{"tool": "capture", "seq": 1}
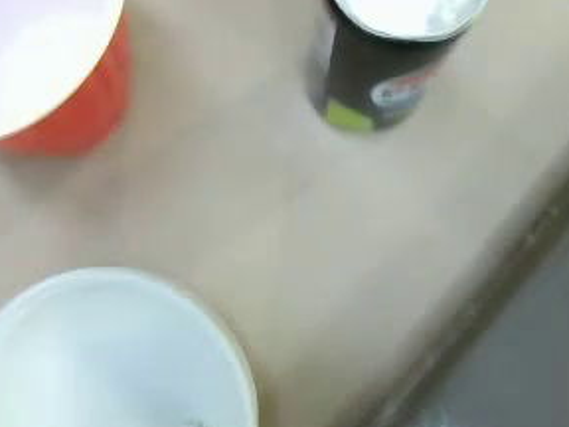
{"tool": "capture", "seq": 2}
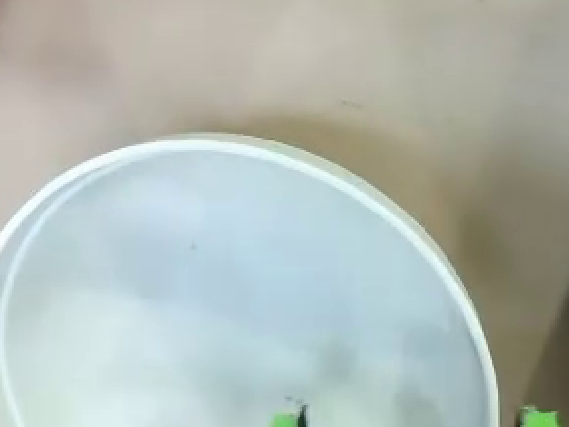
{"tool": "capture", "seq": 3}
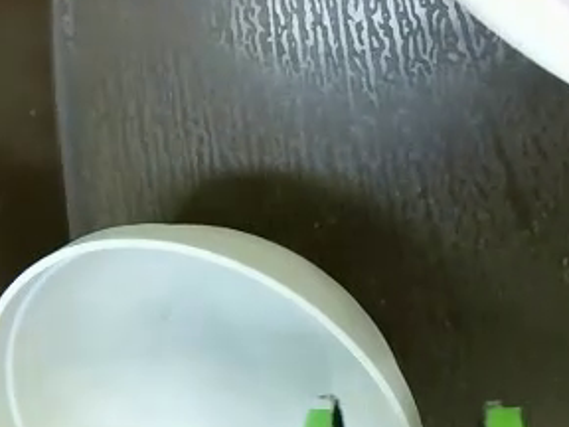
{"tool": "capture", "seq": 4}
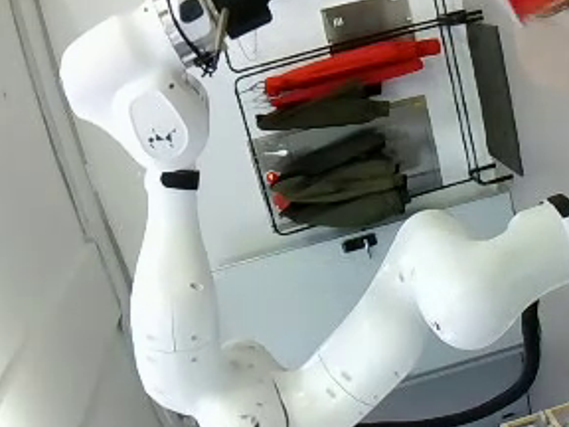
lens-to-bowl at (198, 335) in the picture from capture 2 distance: 6.9 inches
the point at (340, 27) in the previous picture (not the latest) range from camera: 6.8 inches
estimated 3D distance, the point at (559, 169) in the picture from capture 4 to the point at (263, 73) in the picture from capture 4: 60.5 inches
